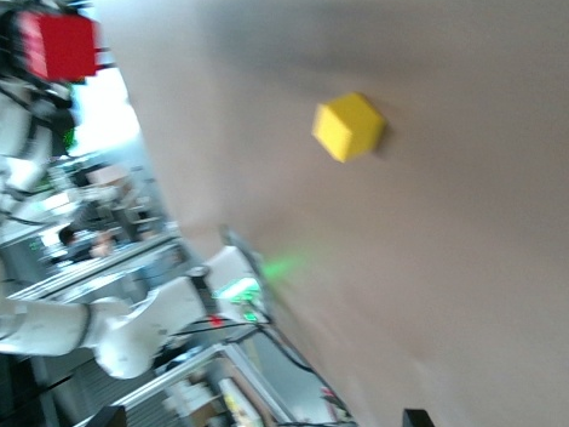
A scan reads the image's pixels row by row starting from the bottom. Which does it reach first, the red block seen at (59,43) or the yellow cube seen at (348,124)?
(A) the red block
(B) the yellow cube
(B) the yellow cube

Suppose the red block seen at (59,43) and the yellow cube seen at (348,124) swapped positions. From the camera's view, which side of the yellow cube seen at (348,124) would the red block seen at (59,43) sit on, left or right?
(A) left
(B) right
(B) right

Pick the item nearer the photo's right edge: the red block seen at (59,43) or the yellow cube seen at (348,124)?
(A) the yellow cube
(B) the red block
(A) the yellow cube

